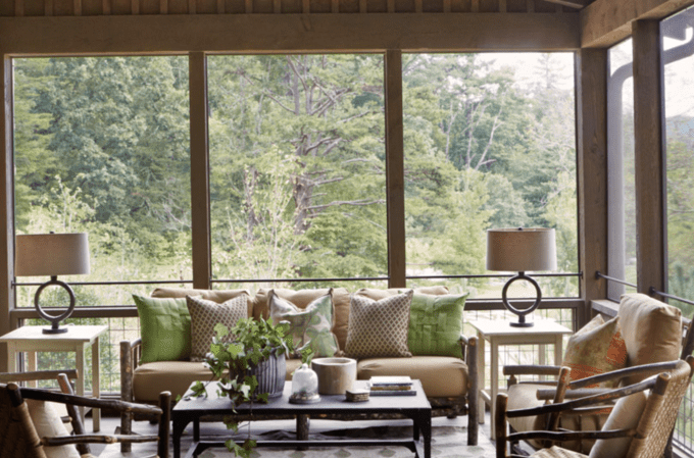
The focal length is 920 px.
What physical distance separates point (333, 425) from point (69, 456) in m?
2.78

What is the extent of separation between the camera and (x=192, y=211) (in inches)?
261

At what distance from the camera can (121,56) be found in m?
6.71

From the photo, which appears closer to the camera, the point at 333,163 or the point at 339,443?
the point at 339,443

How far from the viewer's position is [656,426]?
3334 mm

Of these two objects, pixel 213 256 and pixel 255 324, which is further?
pixel 213 256

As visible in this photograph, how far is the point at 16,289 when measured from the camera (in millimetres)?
6667

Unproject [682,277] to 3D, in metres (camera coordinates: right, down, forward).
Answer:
(1.88, 0.27, 5.21)

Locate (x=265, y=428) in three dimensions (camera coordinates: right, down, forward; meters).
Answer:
(-0.50, 1.22, 5.58)

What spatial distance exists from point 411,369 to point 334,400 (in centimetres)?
122

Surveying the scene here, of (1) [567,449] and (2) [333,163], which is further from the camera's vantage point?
(2) [333,163]

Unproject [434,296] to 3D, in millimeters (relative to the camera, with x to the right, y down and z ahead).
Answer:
(591, 458, 6267)

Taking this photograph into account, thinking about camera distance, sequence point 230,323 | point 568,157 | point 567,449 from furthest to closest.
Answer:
1. point 568,157
2. point 230,323
3. point 567,449

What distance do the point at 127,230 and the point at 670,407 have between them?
4.57 metres

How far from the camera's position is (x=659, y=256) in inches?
216

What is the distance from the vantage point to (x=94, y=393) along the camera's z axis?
605 cm

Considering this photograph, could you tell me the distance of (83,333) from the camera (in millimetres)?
5971

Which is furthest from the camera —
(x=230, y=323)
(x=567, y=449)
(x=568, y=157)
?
(x=568, y=157)

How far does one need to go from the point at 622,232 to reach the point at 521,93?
1461mm

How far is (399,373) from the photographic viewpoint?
572 centimetres

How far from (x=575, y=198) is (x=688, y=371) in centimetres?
372

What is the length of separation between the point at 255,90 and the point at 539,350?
2.94 m

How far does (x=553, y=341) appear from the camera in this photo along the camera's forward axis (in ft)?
19.4
